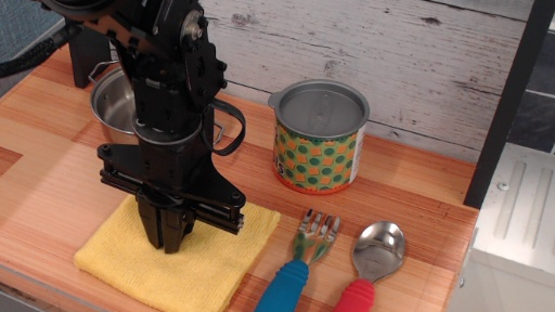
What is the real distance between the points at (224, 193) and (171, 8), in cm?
13.4
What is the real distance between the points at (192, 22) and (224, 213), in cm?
13.5
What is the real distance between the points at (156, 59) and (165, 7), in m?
0.035
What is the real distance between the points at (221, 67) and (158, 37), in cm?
8.0
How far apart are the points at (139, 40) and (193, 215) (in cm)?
15.2
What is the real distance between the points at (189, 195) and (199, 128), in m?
0.041
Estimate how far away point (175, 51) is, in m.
0.318
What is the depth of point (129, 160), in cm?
42.2
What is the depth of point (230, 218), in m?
0.410
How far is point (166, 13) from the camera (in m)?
0.298
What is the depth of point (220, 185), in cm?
40.7
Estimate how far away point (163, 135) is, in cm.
37.0
